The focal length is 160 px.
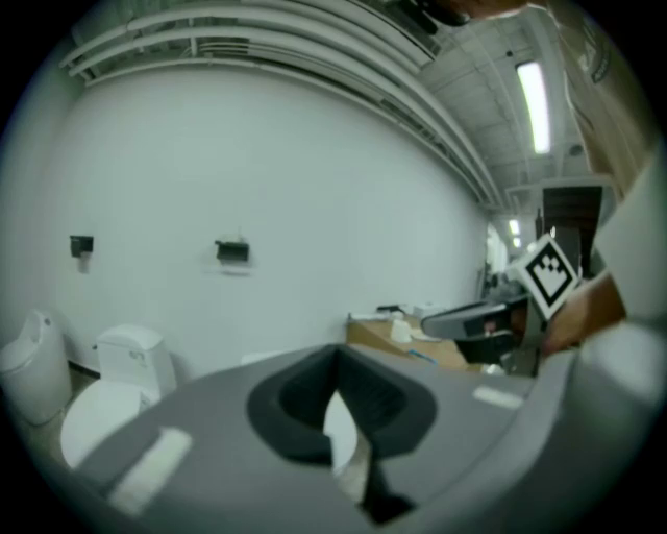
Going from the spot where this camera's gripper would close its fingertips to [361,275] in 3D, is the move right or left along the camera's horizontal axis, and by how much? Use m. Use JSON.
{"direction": "right", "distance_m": 0.188}

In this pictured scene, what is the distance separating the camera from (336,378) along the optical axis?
0.099 m

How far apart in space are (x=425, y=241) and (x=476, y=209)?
226.0 cm

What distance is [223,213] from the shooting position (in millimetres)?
740

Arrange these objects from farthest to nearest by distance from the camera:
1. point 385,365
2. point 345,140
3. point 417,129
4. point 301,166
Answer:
1. point 417,129
2. point 345,140
3. point 301,166
4. point 385,365

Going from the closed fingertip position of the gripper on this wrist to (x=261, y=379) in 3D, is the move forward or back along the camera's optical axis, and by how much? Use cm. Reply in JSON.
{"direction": "back", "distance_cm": 5.5}

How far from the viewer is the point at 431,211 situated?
1603 millimetres

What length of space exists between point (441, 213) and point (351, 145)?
4.591ft

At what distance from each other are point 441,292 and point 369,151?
6.082ft

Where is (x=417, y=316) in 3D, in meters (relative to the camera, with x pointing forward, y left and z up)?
(1.328, -0.759, -0.456)

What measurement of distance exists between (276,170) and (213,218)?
471 millimetres

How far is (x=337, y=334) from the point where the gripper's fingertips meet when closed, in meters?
1.132

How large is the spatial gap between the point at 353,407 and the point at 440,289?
2202 millimetres

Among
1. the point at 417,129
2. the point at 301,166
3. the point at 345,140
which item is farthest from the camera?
the point at 417,129

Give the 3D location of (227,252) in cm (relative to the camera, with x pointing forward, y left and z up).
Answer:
(77.1, 60.1, 8.2)

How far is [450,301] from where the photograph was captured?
2.016 meters

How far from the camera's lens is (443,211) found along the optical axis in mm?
1732

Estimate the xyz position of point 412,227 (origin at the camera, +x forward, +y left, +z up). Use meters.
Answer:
(1.442, -0.758, 0.394)

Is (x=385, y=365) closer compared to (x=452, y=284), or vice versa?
(x=385, y=365)

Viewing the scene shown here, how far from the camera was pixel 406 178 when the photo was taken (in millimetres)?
1373

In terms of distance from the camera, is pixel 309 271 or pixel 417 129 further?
pixel 417 129

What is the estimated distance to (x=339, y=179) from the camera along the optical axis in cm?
104.3

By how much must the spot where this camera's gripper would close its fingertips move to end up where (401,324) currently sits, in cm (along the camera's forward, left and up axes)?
(73.0, -37.4, -27.9)

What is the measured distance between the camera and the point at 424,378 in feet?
0.186

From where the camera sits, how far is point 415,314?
135.5cm

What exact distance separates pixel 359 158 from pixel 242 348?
1617mm

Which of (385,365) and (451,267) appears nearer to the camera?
(385,365)
